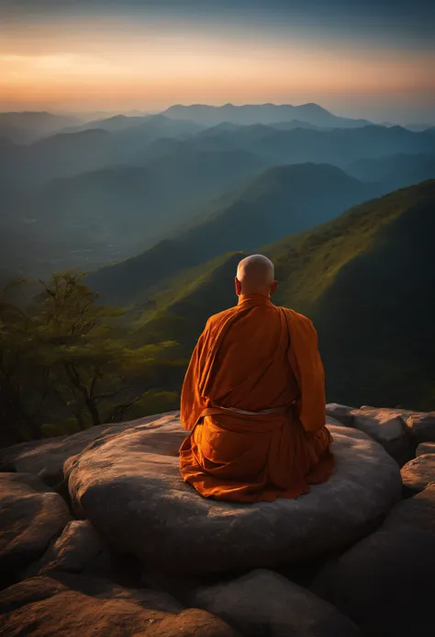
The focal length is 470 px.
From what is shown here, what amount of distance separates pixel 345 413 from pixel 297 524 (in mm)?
4387

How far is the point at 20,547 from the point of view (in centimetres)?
484

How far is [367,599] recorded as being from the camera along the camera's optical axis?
4.10 metres

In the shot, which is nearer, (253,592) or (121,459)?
(253,592)

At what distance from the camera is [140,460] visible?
557 cm

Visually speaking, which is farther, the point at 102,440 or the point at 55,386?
the point at 55,386

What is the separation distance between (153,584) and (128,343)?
44.7 feet

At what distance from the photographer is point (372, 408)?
8.91 metres

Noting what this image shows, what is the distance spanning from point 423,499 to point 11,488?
16.5ft

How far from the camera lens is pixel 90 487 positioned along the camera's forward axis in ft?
16.4

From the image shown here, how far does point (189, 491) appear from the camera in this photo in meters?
4.80

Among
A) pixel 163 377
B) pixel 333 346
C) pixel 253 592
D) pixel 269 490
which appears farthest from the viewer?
pixel 333 346

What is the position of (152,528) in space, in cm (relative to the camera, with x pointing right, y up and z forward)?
(-62, -199, 446)

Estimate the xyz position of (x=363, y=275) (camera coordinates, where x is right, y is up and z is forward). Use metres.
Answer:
(19.07, 5.62, 61.16)

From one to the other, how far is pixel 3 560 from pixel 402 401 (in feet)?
133

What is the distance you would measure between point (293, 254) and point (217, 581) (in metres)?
72.1

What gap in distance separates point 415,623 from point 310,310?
53.3m

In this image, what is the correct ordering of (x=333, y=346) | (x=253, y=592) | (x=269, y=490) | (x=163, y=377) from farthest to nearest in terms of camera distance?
(x=333, y=346) → (x=163, y=377) → (x=269, y=490) → (x=253, y=592)

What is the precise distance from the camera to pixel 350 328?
178 ft

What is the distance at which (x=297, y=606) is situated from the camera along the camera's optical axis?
12.6ft

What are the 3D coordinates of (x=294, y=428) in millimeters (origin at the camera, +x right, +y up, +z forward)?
(826, -1188, 5062)

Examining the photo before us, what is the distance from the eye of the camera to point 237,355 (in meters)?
4.92

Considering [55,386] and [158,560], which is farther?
[55,386]
